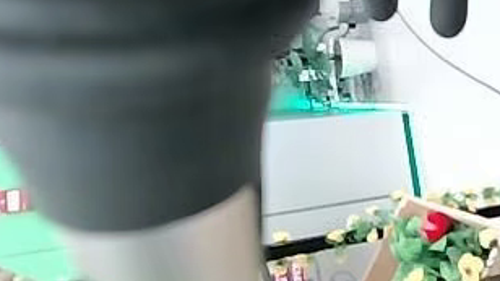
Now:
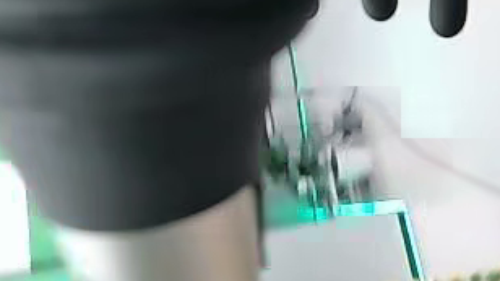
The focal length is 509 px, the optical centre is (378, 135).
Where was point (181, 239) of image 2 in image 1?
on the gripper
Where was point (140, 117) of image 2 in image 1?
on the gripper
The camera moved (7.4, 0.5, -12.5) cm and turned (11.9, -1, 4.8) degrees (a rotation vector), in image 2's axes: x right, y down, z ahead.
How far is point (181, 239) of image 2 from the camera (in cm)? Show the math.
Same point in image 1: it moves with the camera, so can't triangulate
Depth: about 7.7 cm
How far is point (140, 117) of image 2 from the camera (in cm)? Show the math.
Same point in image 1: it moves with the camera, so can't triangulate
Depth: about 6.3 cm
